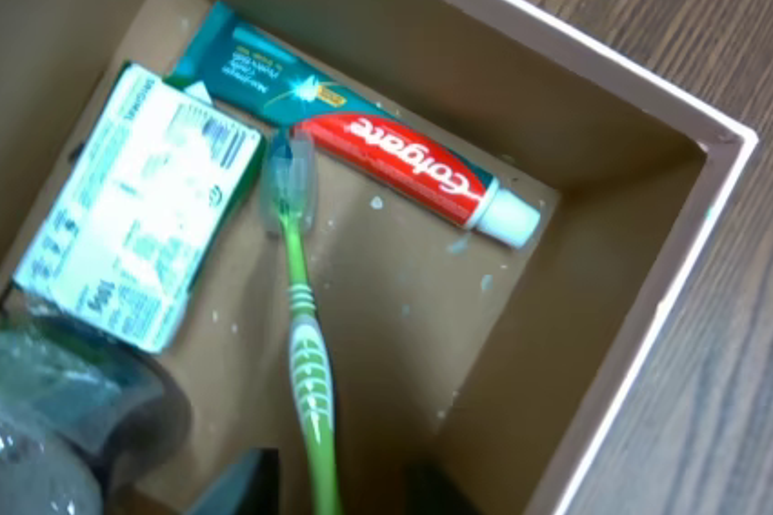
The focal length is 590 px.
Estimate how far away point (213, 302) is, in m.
0.228
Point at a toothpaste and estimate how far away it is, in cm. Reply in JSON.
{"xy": [253, 73], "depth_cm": 21.7}
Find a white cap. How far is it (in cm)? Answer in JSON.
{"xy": [508, 221], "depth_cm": 21.9}
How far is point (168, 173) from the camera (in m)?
0.201
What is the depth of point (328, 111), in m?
0.214
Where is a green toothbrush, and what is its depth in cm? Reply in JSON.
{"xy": [290, 166], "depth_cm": 20.9}
